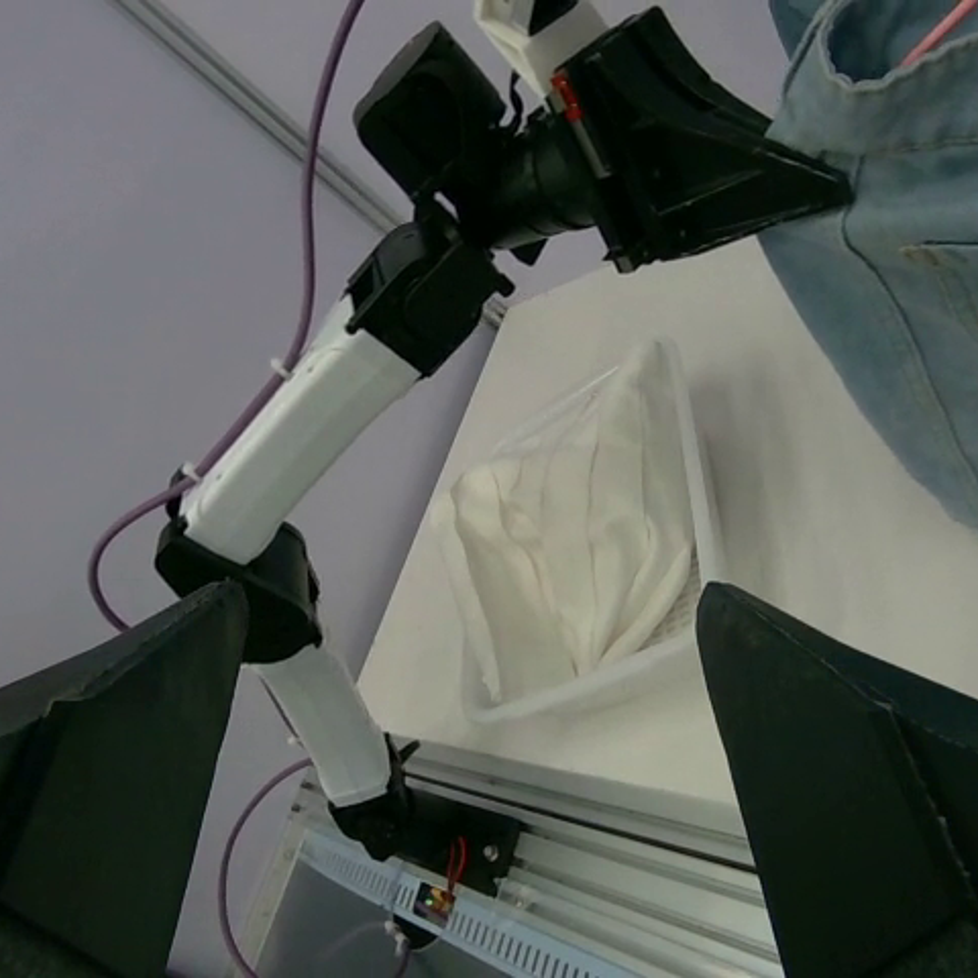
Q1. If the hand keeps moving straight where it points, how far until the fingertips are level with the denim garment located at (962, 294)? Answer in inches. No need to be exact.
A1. 8 in

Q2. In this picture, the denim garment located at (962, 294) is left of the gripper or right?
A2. right

